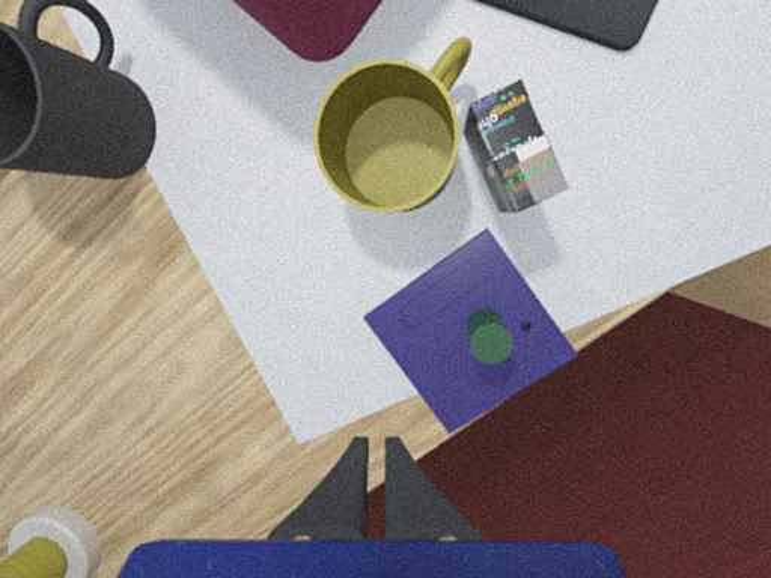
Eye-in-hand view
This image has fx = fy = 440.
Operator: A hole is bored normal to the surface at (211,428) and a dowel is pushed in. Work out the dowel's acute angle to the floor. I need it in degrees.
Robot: 90 degrees.
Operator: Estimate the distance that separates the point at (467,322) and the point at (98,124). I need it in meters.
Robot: 0.30 m.
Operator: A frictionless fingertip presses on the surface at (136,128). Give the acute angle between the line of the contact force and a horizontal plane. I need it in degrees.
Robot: 0 degrees.
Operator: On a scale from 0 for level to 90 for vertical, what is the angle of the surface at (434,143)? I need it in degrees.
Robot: 0 degrees.
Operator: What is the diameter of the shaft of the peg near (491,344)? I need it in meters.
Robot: 0.03 m.
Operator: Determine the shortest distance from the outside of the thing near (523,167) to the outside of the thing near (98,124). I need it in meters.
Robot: 0.25 m.
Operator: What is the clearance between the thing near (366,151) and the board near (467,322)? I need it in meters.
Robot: 0.04 m.
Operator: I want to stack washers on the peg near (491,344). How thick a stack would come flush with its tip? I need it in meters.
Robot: 0.05 m.
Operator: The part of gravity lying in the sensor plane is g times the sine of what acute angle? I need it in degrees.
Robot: 13 degrees.
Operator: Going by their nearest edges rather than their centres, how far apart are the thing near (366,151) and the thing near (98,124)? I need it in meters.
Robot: 0.16 m.
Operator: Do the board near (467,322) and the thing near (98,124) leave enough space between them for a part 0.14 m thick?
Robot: Yes.
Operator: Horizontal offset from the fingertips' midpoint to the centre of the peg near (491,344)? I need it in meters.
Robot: 0.06 m.
